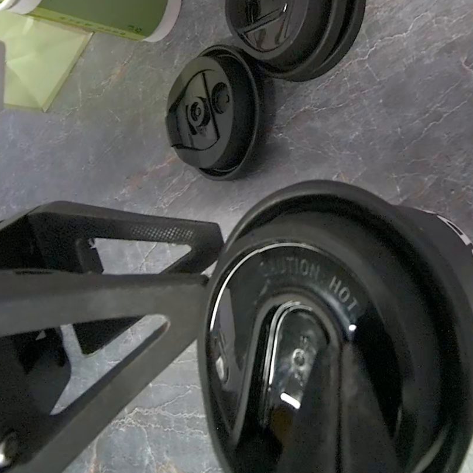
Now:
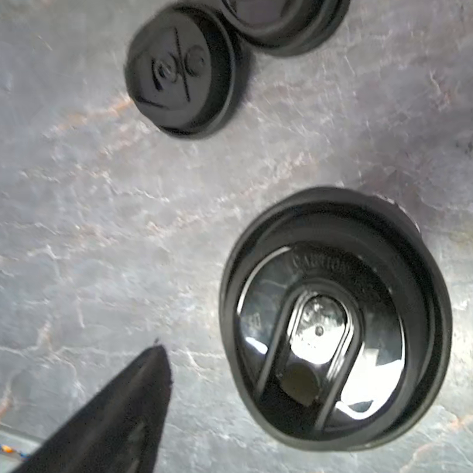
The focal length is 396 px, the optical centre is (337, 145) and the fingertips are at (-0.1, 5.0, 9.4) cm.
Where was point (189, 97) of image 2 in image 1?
[218, 135]
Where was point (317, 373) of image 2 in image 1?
[296, 413]
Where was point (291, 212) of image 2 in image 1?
[265, 214]
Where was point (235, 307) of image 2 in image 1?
[207, 330]
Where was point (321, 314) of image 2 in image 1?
[300, 336]
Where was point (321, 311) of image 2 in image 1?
[299, 331]
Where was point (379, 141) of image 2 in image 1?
[414, 148]
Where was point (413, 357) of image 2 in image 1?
[419, 392]
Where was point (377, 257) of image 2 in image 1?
[351, 251]
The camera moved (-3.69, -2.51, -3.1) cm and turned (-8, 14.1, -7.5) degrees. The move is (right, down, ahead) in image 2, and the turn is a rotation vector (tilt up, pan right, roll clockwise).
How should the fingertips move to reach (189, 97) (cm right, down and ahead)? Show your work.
Match in image 1: (218, 135)
Lens distortion: small
Without the rotation = (218, 135) rotated by (8, -14.1, 7.5) degrees = (104, 50)
Parallax in x = 104 − 189 = -85 px
Pixels from centre = 104 − 337 = -233 px
Depth = (focal length × move right − pixels from centre × move ahead) / parallax = (396 × (-3.69) − (-233) × (-3.1)) / (-85) = (-1461.24 − 722.3) / (-85) = -2183.54 / (-85) = 25.7 cm
Right of the camera ≈ -9.6 cm
Down from the camera ≈ -2.9 cm
From the fingertips = (right, down, depth) − fingertips = (-9.6, -2.9, 25.7) − (-0.1, 5.0, 9.4) = (-9.5, -7.9, 16.3) cm
Between the fingers? no
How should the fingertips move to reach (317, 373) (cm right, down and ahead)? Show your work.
Match in image 1: (296, 413)
Lens distortion: small
Without the rotation = (296, 413) rotated by (8, -14.1, 7.5) degrees = (169, 340)
Parallax in x = 169 − 317 = -148 px
Pixels from centre = 169 − 337 = -168 px
Depth = (focal length × move right − pixels from centre × move ahead) / parallax = (396 × (-3.69) − (-168) × (-3.1)) / (-148) = (-1461.24 − 520.8) / (-148) = -1982.04 / (-148) = 13.4 cm
Right of the camera ≈ -0.7 cm
Down from the camera ≈ 7.2 cm
From the fingertips = (right, down, depth) − fingertips = (-0.7, 7.2, 13.4) − (-0.1, 5.0, 9.4) = (-0.6, 2.2, 4.0) cm
Between the fingers? no
